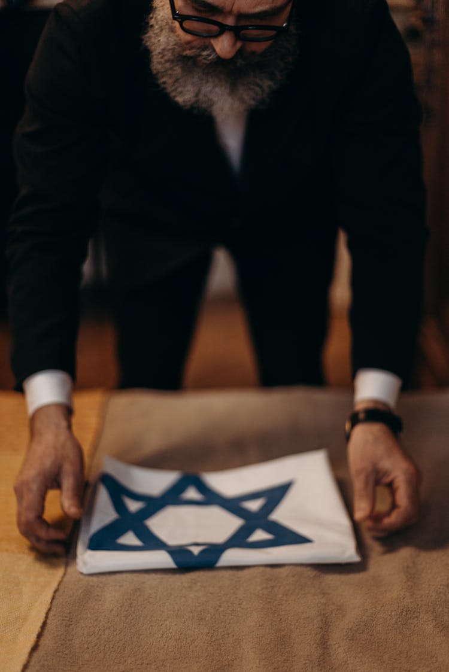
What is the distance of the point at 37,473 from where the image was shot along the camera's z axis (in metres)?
0.75

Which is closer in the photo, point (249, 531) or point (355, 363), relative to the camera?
point (249, 531)

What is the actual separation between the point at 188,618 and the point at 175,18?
643 mm

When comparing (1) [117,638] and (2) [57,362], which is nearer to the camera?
(1) [117,638]

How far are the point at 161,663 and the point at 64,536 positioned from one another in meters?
0.20

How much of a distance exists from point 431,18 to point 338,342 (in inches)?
48.8

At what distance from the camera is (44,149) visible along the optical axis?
82 cm

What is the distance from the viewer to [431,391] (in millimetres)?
1858

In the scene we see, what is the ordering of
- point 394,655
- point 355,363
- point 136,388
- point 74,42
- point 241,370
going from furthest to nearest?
1. point 241,370
2. point 136,388
3. point 355,363
4. point 74,42
5. point 394,655

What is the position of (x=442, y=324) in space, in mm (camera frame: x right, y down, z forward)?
(598, -31, 1805)

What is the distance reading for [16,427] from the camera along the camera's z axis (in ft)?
3.41

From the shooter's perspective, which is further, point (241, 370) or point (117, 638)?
point (241, 370)

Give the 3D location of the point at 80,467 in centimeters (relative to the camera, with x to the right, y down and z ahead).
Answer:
(-17, 15, 77)

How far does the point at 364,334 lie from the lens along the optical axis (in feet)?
3.06

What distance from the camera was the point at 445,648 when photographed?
0.63 m

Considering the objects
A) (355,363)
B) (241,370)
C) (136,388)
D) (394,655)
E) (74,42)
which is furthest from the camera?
(241,370)

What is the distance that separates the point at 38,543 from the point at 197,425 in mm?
361

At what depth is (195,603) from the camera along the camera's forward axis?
69 cm

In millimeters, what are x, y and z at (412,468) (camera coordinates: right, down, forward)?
(227, 160, 792)

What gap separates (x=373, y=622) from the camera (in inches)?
26.1

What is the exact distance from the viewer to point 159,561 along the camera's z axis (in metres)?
0.73

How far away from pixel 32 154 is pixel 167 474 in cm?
46

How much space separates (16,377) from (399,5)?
1.14m
